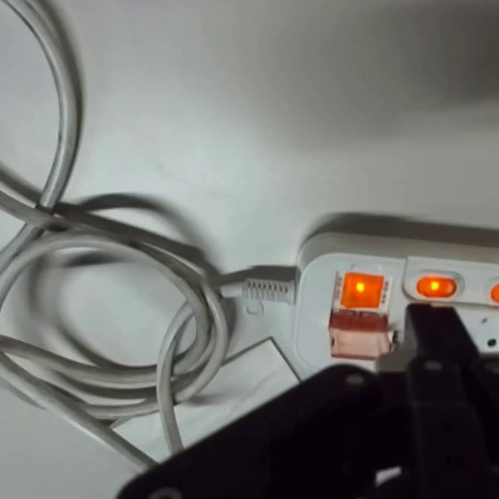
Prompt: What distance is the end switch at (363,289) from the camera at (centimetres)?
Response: Looks like 30.7 centimetres.

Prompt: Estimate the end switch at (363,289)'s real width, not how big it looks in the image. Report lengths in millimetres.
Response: About 23 millimetres, judging by the image.

